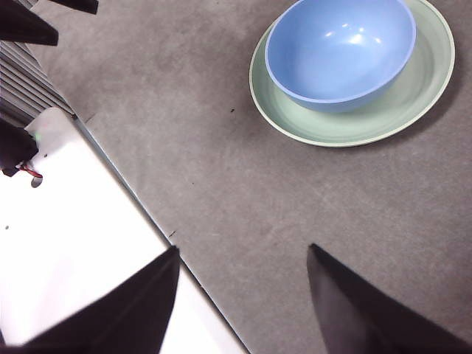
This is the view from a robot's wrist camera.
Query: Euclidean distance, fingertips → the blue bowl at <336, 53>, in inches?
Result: Roughly 12.1 inches.
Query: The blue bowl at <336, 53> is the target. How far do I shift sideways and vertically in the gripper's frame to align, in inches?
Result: 4.1 inches right, 2.6 inches up.
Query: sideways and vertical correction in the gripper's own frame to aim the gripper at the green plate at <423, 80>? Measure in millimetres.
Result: 177 millimetres right, 41 millimetres up.
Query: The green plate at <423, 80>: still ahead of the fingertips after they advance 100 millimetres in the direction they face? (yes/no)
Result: Yes.
